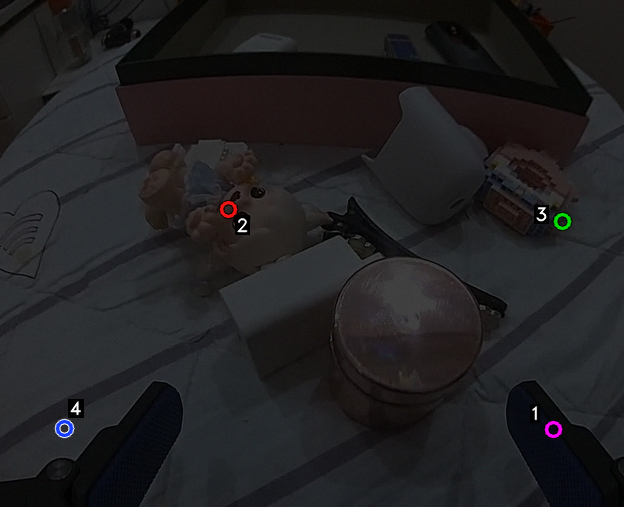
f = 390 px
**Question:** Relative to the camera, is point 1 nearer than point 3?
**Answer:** yes

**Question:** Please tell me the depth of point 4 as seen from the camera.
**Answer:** Its depth is about 130 mm.

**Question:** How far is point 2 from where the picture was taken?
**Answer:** Somewhere near 158 mm.

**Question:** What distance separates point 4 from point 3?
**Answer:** Straight line: 270 mm.

